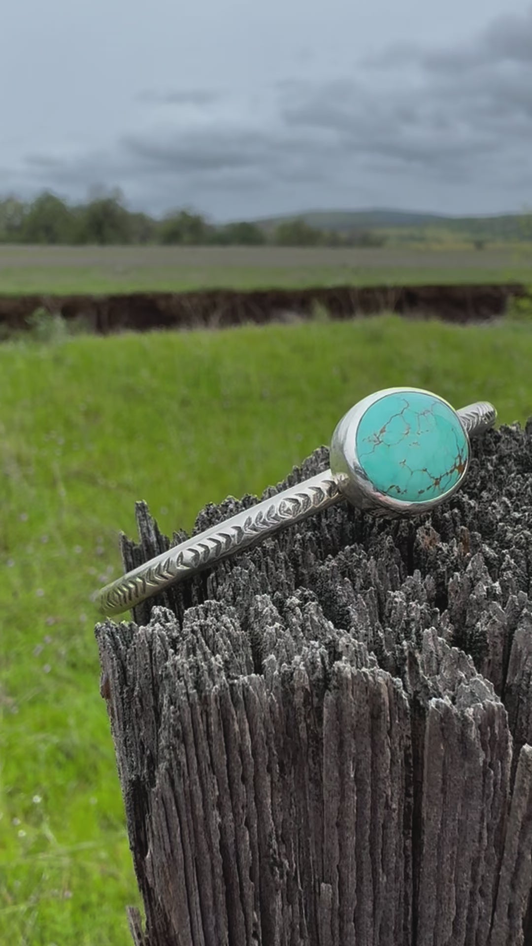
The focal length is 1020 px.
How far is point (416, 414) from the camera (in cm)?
13.7
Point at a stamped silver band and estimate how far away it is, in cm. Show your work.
Location: (343, 482)
Opposite edges: (98, 603), (493, 408)
Apparent size = sqrt((493 - 98)**2 + (603 - 408)**2) = 441 px
Real size ~ 5.7 cm
Depth = focal length * real size / apparent size = 1020 * 5.7 / 441 = 13.2 cm
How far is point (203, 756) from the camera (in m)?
0.103
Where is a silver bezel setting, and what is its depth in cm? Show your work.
Location: (358, 475)
Opposite edges: (341, 419), (421, 513)
Apparent size = sqrt((421 - 341)**2 + (513 - 419)**2) = 123 px
Real size ~ 1.6 cm
Depth = focal length * real size / apparent size = 1020 * 1.6 / 123 = 13.3 cm
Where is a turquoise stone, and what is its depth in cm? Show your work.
Location: (412, 446)
Opposite edges: (369, 407), (453, 485)
Apparent size = sqrt((453 - 369)**2 + (485 - 407)**2) = 115 px
Real size ~ 1.5 cm
Depth = focal length * real size / apparent size = 1020 * 1.5 / 115 = 13.3 cm
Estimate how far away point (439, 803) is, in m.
0.104
